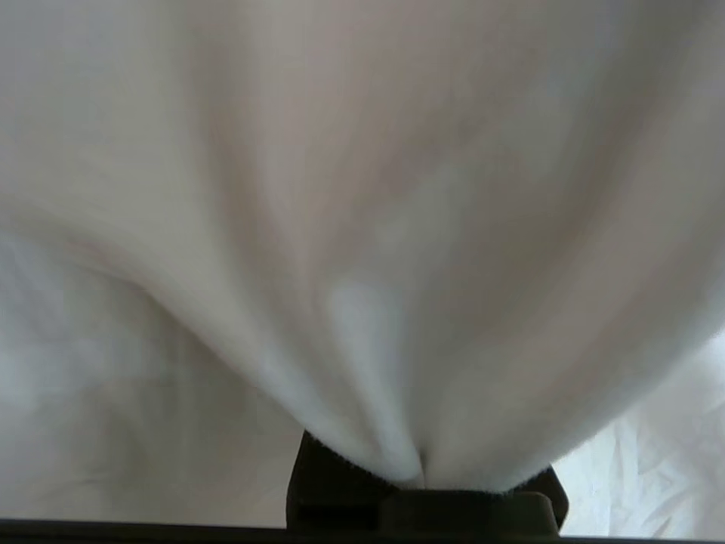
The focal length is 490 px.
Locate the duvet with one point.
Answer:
(354,227)

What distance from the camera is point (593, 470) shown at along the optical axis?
0.174 m

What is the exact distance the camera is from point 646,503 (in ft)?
0.583

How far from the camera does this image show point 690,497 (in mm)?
173

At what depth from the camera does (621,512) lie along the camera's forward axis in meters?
0.179
